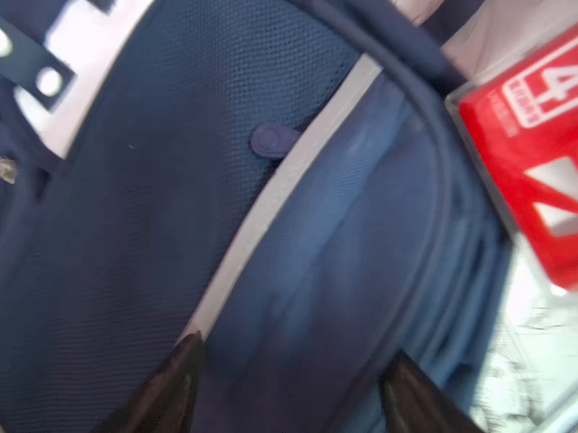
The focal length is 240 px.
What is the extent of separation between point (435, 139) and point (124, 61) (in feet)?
0.471

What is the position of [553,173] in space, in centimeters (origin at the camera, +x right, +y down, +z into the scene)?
(8.3, -1.3, 7.6)

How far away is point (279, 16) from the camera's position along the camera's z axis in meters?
0.094

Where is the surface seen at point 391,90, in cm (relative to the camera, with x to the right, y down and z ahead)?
(3.4, -3.9, 8.0)

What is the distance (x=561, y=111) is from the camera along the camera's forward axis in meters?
0.070

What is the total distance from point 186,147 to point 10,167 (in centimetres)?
12.3

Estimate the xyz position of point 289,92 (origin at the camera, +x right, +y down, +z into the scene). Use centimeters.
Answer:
(0.0, -4.5, 9.4)

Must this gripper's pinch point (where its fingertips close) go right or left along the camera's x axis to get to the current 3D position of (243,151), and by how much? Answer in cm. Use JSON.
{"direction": "left", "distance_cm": 1.9}

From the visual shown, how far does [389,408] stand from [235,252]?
76 mm

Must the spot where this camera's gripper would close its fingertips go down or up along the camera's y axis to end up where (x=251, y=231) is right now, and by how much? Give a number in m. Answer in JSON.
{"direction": "up", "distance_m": 0.043}

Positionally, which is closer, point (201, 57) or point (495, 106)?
point (495, 106)

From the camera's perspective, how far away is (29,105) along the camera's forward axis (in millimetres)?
135

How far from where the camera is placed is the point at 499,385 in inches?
7.32

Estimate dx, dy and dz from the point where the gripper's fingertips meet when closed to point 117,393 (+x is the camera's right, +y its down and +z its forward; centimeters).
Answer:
(-7.5, 2.3, 1.0)

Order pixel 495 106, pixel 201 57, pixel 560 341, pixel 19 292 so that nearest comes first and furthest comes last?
pixel 495 106, pixel 201 57, pixel 19 292, pixel 560 341

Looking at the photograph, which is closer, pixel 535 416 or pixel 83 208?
pixel 83 208

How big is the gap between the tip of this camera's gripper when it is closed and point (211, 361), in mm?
30

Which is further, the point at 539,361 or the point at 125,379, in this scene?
the point at 539,361

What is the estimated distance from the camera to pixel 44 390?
116mm

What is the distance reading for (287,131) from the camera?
0.301 feet

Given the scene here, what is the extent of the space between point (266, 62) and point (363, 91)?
0.135 feet

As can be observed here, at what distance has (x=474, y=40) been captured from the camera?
184 millimetres

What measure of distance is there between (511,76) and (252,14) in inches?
3.70

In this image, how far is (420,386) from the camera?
0.226 ft

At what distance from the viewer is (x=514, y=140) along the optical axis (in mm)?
78

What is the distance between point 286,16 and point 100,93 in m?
0.100

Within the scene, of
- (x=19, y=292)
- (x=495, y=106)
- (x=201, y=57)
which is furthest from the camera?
(x=19, y=292)
